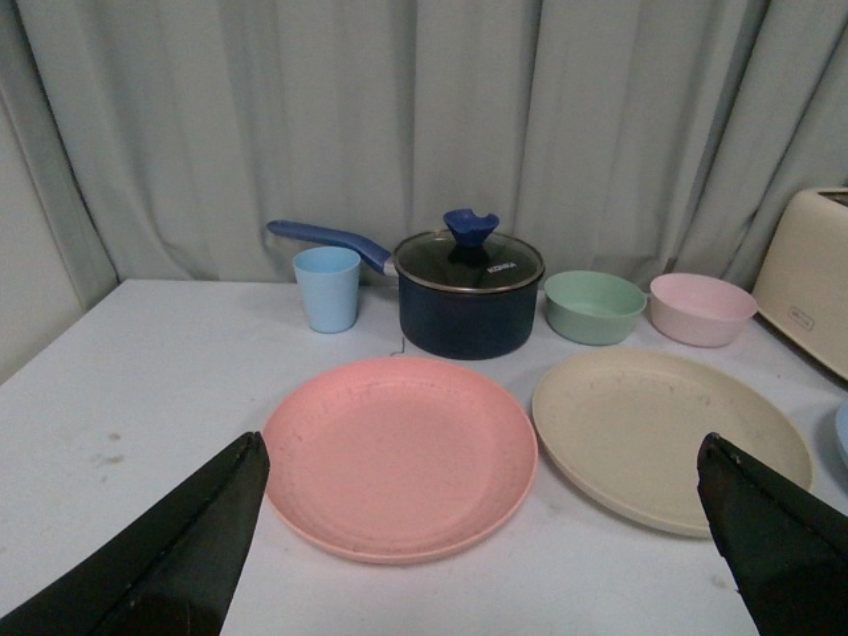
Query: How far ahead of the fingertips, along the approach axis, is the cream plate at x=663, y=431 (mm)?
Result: The cream plate at x=663, y=431: 288 millimetres.
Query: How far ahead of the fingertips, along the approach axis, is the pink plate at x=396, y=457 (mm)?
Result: The pink plate at x=396, y=457: 256 millimetres.
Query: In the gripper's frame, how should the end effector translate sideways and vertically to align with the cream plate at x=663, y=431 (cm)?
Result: Go 20.9 centimetres to the right and 25.3 centimetres down.
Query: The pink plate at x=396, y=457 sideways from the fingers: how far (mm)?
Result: 31 millimetres to the left, more or less.
